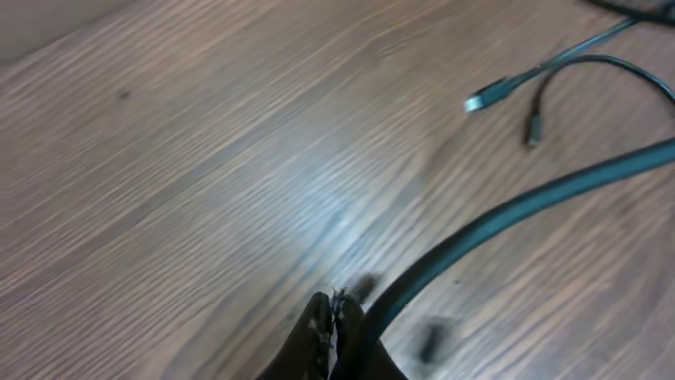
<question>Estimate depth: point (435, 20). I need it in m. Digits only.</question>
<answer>0.31</answer>
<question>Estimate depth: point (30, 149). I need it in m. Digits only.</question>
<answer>0.26</answer>
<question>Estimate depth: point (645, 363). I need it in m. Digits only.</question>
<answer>0.25</answer>
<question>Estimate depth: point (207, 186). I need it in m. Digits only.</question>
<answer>0.26</answer>
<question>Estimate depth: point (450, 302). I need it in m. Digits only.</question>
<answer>0.25</answer>
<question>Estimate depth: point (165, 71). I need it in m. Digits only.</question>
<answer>0.28</answer>
